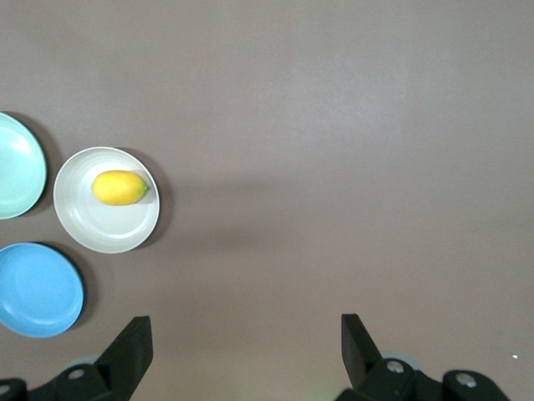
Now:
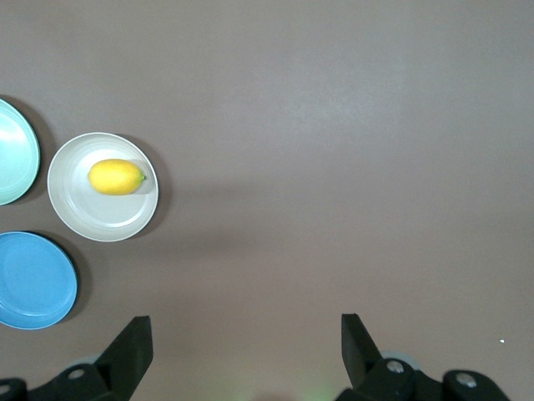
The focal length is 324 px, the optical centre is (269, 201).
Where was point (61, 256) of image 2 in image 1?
[67, 266]
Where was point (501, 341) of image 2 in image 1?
[514, 355]
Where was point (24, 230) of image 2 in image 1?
[33, 242]
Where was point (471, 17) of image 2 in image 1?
[475, 22]
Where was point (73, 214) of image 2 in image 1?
[78, 226]
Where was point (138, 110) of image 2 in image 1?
[139, 124]
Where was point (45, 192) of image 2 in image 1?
[51, 205]
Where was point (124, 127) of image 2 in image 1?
[127, 140]
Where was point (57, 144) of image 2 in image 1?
[63, 159]
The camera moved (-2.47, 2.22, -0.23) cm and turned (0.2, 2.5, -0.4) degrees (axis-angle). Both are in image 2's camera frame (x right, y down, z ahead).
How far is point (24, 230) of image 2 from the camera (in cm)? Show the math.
Match in image 1: (33, 242)
Lens distortion: small
Without the rotation = (33, 242) rotated by (-0.2, -2.5, 0.4) degrees = (10, 243)
Parallax in x = 10 - 24 = -14 px
Pixels from centre = 10 - 269 = -259 px
Depth = (focal length * move right - pixels from centre * move ahead) / parallax = (324 * (-2.47) - (-259) * (-0.23)) / (-14) = (-800.28 - 59.57) / (-14) = -859.85 / (-14) = 61.4 cm
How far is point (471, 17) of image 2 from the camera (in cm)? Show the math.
Match in image 1: (475, 22)
Lens distortion: small
Without the rotation = (475, 22) rotated by (-0.2, -2.5, 0.4) degrees = (457, 29)
Parallax in x = 457 - 471 = -14 px
Pixels from centre = 457 - 269 = 188 px
Depth = (focal length * move right - pixels from centre * move ahead) / parallax = (324 * (-2.47) - 188 * (-0.23)) / (-14) = (-800.28 - (-43.24)) / (-14) = -757.04 / (-14) = 54.1 cm
